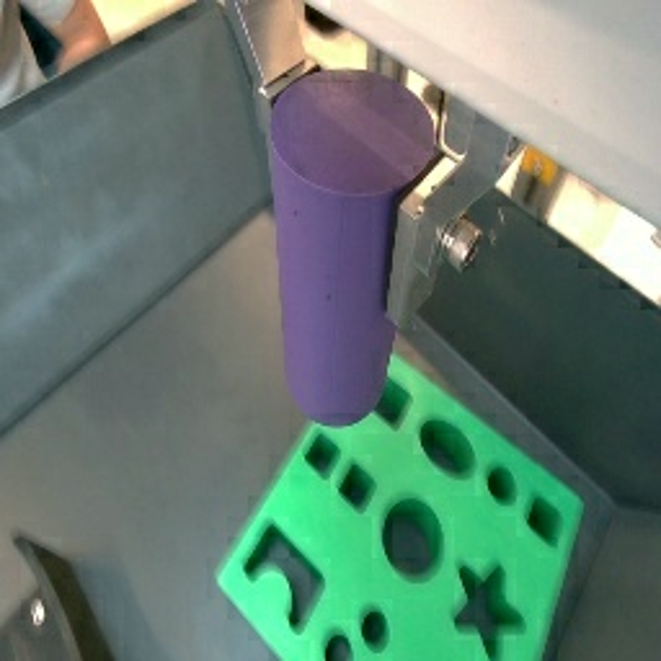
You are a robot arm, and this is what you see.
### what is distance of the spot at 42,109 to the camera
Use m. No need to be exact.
0.40 m

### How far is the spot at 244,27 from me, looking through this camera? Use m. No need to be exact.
0.12 m

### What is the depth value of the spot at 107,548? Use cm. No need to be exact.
39 cm

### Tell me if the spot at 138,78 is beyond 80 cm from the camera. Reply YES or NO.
NO

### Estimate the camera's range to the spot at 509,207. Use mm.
347 mm

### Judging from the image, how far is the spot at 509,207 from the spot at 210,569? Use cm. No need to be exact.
37 cm

